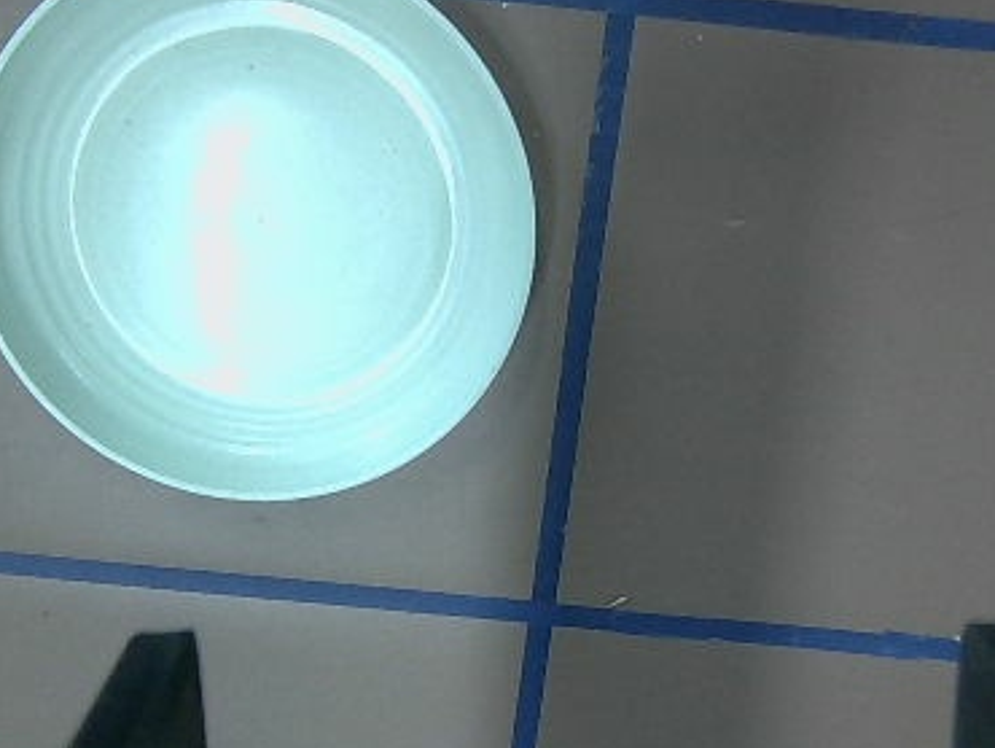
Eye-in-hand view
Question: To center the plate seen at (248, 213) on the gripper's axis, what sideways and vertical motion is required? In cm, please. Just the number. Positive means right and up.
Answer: (-10.2, 2.6)

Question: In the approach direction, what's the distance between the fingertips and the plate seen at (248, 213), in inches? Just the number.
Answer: 11.5

